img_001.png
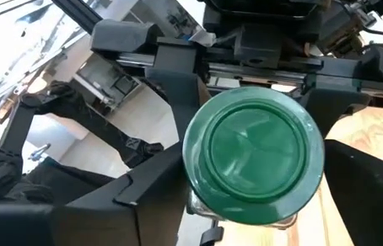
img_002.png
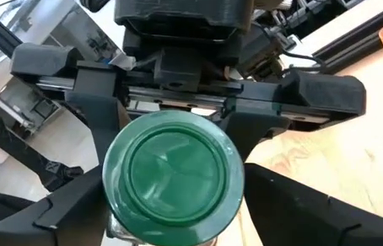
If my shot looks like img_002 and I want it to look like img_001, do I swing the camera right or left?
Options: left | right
left
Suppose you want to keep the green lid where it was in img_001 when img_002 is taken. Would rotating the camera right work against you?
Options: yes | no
yes
